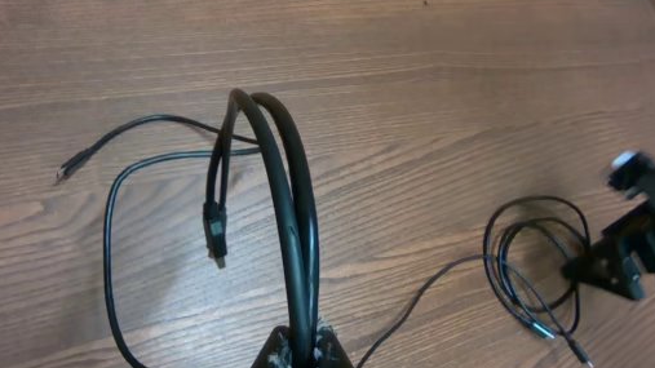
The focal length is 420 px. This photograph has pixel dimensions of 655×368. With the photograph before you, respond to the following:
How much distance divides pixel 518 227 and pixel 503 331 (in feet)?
0.444

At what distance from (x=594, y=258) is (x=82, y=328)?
1.643 ft

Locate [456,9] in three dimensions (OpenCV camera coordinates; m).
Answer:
(0.193, -0.261, 0.646)

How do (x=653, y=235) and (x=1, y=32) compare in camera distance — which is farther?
(x=653, y=235)

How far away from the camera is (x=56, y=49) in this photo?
0.384 meters

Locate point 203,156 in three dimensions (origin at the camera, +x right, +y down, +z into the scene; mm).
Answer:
(-121, -26, 407)

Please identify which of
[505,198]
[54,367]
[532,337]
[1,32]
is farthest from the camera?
[505,198]

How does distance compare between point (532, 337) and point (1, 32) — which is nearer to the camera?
point (1, 32)

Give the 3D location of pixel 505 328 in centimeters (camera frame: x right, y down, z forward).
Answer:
(20.6, 16.8, 48.7)

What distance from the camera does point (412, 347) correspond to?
0.430 meters

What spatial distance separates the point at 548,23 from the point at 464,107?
0.297 m

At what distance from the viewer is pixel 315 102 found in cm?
48.4

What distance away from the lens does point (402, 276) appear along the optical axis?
0.454 m

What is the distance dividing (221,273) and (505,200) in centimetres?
37.8

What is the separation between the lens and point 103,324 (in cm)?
32.6

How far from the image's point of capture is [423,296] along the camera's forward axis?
0.456m

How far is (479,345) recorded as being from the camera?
464mm

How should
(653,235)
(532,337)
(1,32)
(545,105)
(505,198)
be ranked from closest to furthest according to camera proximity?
1. (1,32)
2. (653,235)
3. (532,337)
4. (505,198)
5. (545,105)

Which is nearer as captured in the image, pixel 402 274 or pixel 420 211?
pixel 402 274

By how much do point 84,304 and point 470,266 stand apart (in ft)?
1.318

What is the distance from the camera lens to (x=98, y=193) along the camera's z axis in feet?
1.173

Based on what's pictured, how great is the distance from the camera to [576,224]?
59.6cm

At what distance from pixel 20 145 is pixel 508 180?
550 millimetres
